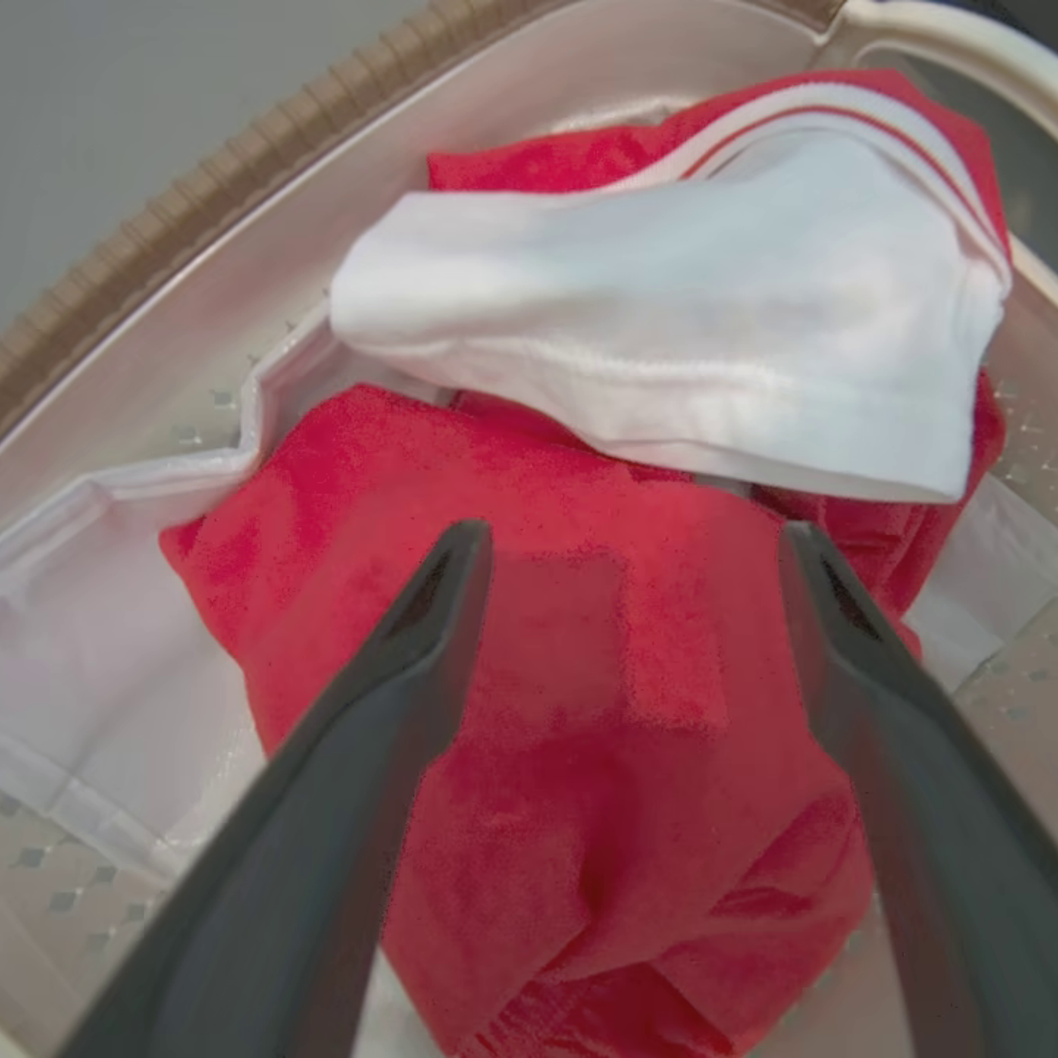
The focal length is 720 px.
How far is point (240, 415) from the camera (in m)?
0.179
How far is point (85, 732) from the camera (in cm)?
16.9
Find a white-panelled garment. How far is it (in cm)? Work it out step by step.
Position in the image: (704, 322)
Edge pixels: (394, 205), (1000, 320)
Span in pixels = √((1000 − 394)² + (320 − 205)²) = 617 px
Physical span ≈ 12.5 cm
Distance = focal length × physical span ÷ span in pixels = 720 × 12.5 ÷ 617 = 14.6 cm
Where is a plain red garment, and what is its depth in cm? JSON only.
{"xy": [628, 735], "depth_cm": 13.7}
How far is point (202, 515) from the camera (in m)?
0.181
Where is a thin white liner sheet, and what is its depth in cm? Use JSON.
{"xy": [43, 663], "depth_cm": 15.7}
